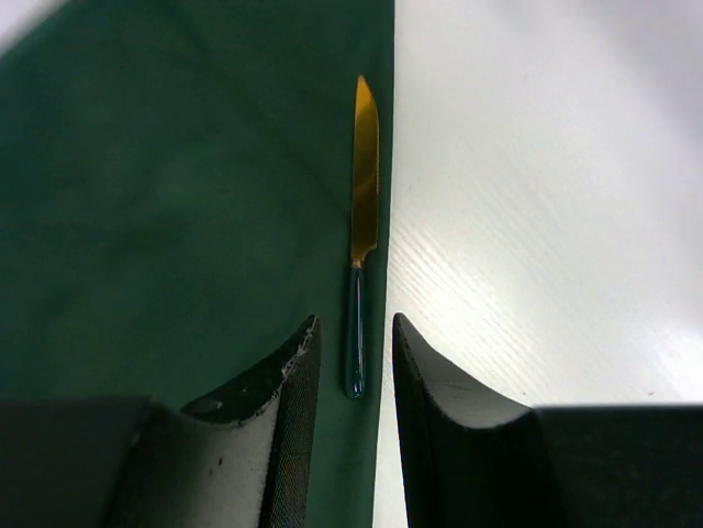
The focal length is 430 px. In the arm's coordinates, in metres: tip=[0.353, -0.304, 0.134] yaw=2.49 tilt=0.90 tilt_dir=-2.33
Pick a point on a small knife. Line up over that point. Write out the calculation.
Small knife: at (365, 195)
Going straight down, the gripper lands at: (332, 301)
Offset right in the picture ≈ 0.020 m
Offset up in the picture ≈ 0.063 m
Picture right, in the arm's axes = (cos(yaw), sin(yaw)) = (cos(2.49), sin(2.49)) = (-0.795, 0.606)
Picture up, in the arm's axes = (-sin(yaw), cos(yaw)) = (-0.606, -0.795)
Move = offset right · picture right + offset up · picture up = 0.020 · (-0.795, 0.606) + 0.063 · (-0.606, -0.795) = (-0.054, -0.038) m
New position = tip + move = (0.353, -0.304) + (-0.054, -0.038) = (0.299, -0.342) m
Distance to move = √((-0.054)² + (-0.038)²) = 0.066 m
Lined up to begin with (within 0.02 m)? 0.066 ≥ 0.02, so no
